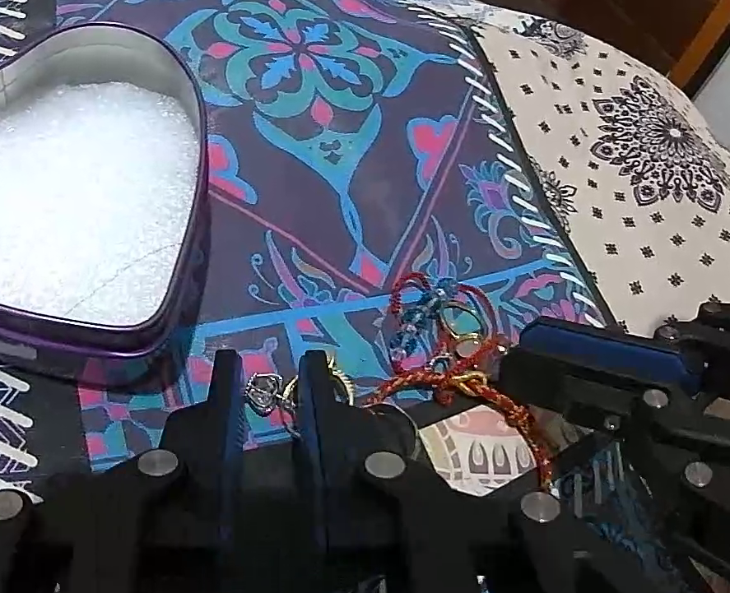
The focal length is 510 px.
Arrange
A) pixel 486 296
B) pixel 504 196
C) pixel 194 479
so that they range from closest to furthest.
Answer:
pixel 194 479, pixel 486 296, pixel 504 196

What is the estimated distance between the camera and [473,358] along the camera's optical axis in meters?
0.161

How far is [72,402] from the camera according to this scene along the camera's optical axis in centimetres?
10.5

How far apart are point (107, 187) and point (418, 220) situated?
0.353 feet

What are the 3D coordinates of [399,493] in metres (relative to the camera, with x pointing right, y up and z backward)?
(0.006, -0.031, -0.077)

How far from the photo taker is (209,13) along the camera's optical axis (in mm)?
168

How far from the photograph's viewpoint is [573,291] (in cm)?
19.4

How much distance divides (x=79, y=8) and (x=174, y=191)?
112 mm

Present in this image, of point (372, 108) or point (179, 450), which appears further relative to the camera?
point (372, 108)

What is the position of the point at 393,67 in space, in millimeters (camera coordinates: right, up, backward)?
(15, 94, -196)

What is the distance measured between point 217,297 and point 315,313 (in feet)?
0.094

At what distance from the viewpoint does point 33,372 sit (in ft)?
0.341

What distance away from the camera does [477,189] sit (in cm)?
20.0

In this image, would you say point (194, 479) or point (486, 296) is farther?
point (486, 296)

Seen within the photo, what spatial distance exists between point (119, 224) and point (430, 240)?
109 millimetres

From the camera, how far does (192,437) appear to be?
0.087m

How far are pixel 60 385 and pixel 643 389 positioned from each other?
14.8 centimetres

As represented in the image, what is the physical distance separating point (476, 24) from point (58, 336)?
0.865 ft

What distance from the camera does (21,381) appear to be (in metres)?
0.102

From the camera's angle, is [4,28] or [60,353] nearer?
[60,353]

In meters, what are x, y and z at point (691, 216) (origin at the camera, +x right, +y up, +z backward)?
(0.168, 0.034, -0.216)

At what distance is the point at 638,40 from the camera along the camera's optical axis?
5.024ft

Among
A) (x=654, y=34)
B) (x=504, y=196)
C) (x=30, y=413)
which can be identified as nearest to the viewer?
(x=30, y=413)
